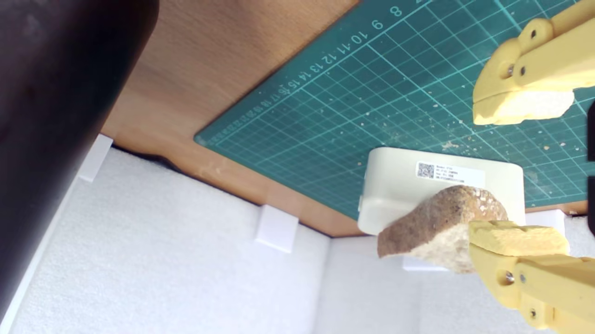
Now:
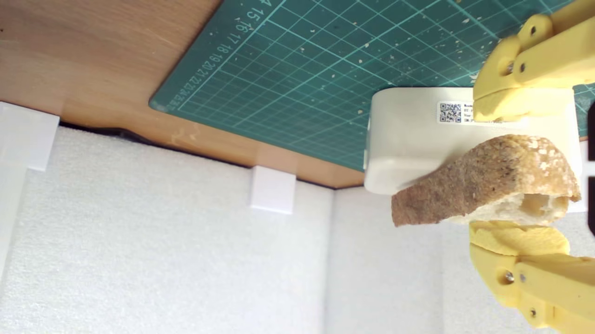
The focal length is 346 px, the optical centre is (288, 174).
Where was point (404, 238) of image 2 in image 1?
[389, 286]
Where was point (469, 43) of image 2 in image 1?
[439, 121]
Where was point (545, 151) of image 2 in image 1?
[485, 199]
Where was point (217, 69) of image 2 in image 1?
[256, 117]
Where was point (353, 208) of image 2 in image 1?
[346, 256]
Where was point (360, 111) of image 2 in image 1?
[359, 163]
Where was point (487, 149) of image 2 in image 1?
[445, 194]
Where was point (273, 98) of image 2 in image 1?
[293, 144]
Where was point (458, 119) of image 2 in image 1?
[431, 176]
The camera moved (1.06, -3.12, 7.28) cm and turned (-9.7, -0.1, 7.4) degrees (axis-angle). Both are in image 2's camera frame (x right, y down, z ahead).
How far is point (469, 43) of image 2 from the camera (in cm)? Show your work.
Match in image 1: (439, 121)
Lens distortion: small
Without the rotation = (439, 121) rotated by (9.7, 0.1, -7.4) degrees = (434, 39)
Disparity in x = 434 - 469 = -35 px
Pixels from centre = 434 - 288 = 146 px
Depth = (focal length * move right - pixels from centre * move ahead) / disparity = (346 * 1.06 - 146 * 7.28) / (-35) = (366.76 - 1062.88) / (-35) = -696.12 / (-35) = 19.9 cm
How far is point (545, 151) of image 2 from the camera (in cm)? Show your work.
Match in image 1: (485, 199)
Lens distortion: small
Without the rotation = (485, 199) rotated by (9.7, 0.1, -7.4) degrees = (485, 114)
Disparity in x = 485 - 545 = -60 px
Pixels from centre = 485 - 288 = 197 px
Depth = (focal length * move right - pixels from centre * move ahead) / disparity = (346 * 1.06 - 197 * 7.28) / (-60) = (366.76 - 1434.16) / (-60) = -1067.4 / (-60) = 17.8 cm
